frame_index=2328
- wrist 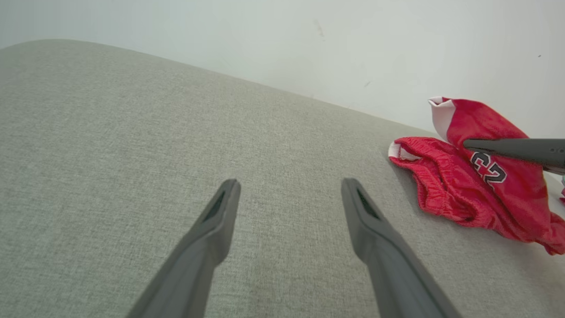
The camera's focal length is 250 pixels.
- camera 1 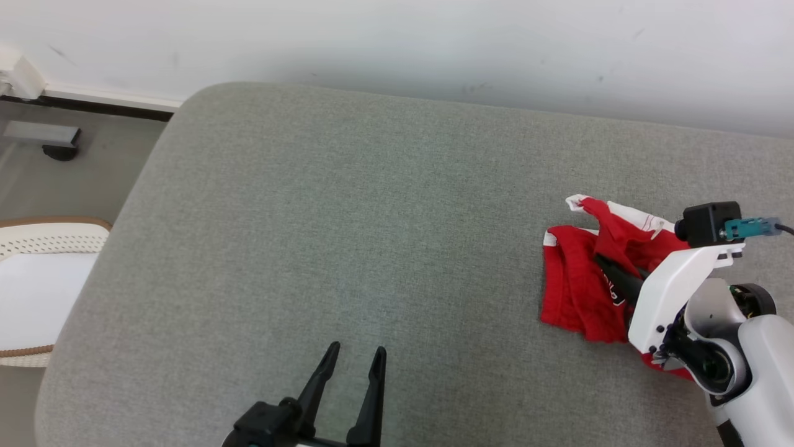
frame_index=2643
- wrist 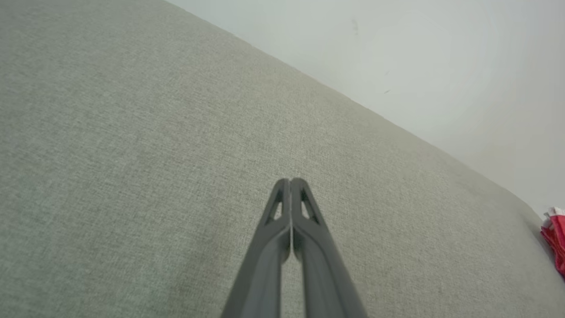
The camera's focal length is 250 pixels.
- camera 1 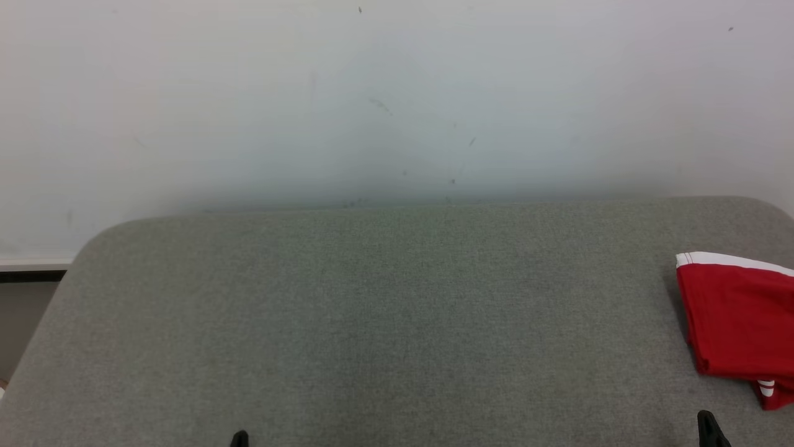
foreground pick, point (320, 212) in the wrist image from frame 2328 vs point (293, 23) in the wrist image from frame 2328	Point (320, 212) in the wrist image from frame 2328
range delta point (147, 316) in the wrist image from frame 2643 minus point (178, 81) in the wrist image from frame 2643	-4.4 in
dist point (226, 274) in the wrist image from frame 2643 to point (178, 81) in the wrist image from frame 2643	6.9 in
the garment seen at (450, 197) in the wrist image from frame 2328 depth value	9.2 in
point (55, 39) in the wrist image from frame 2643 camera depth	8.0 in
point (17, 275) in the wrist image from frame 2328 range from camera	4.9 in
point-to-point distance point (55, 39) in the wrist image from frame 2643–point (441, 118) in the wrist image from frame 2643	30.8 in
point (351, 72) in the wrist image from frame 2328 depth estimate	23.4 in
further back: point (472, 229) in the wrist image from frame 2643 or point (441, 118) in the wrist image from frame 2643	Point (441, 118) in the wrist image from frame 2643
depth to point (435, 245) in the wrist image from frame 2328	8.7 in
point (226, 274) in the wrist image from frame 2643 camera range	5.7 in
